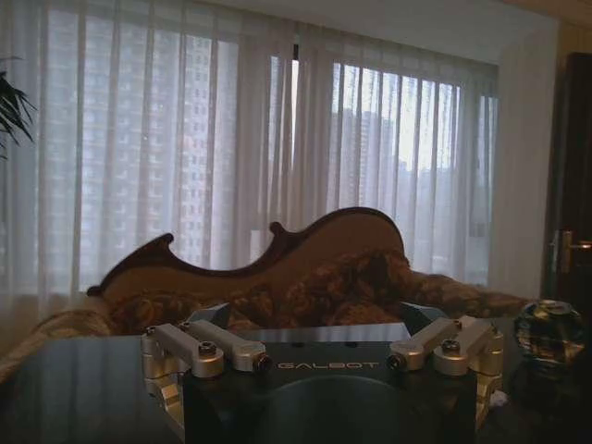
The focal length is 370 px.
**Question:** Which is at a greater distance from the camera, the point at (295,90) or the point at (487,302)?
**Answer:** point at (295,90)

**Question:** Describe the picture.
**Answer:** A robot gripper marked GALBOT is in front of a dark tabletop, with an ornate wood-trimmed sofa and sheer-curtained windows behind it.

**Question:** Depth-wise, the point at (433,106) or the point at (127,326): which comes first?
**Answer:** point at (127,326)

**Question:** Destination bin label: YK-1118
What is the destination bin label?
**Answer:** YK-1118

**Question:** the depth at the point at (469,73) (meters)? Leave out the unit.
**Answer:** 3.12

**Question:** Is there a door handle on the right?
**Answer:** Yes, there is.

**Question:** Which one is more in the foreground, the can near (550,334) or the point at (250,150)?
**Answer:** can near (550,334)

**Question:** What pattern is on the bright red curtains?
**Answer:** The curtains aren't bright red; they are sheer and whitish.

